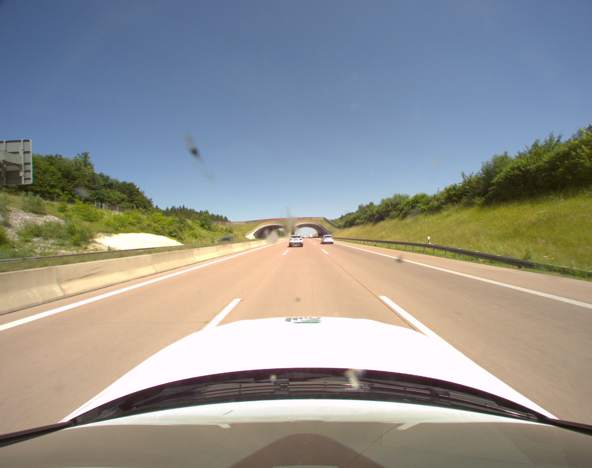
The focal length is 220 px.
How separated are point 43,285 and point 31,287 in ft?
0.78

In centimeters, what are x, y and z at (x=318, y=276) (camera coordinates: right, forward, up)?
(65, 792, -154)

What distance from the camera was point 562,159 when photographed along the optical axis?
1736 cm

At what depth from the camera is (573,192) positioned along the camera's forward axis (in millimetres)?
15832

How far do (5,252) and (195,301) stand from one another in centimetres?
2937

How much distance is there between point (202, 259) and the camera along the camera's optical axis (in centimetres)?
1354

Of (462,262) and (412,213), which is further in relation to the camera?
(412,213)

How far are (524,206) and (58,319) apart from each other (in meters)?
27.5

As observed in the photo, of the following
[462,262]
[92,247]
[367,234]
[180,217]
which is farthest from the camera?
[180,217]

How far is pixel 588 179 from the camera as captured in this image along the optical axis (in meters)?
16.6

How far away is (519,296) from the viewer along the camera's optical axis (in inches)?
203

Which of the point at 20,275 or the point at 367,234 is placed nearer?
the point at 20,275

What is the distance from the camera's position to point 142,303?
503 cm

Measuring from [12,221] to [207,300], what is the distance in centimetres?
4358

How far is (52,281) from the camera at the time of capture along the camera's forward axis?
221 inches

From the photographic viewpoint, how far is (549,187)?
18.5m

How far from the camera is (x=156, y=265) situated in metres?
9.51

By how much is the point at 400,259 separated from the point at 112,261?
43.0ft

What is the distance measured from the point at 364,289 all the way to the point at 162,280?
22.0 feet

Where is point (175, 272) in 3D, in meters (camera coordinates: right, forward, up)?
(-5.34, 9.52, -1.67)

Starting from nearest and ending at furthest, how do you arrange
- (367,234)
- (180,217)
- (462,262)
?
(462,262)
(367,234)
(180,217)

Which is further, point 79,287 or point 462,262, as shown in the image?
point 462,262

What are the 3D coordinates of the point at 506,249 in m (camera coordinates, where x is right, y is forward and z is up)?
(11.94, 12.79, -0.96)
